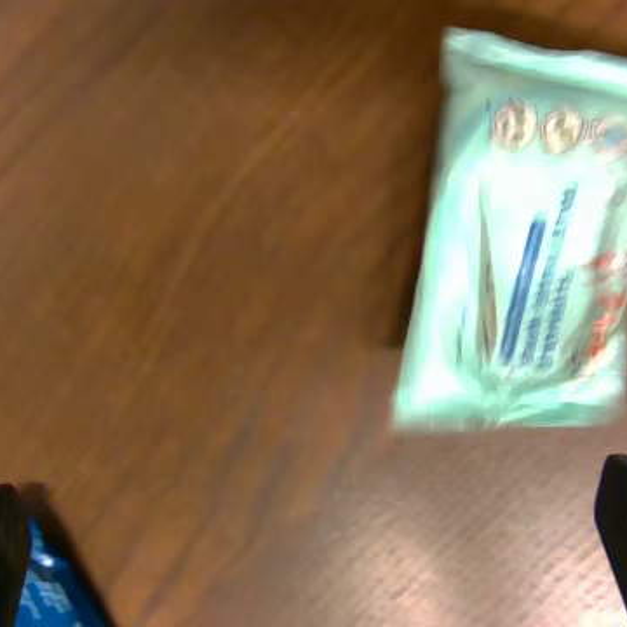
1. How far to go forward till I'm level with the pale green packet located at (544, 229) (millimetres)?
115 millimetres
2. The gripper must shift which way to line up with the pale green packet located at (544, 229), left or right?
Right
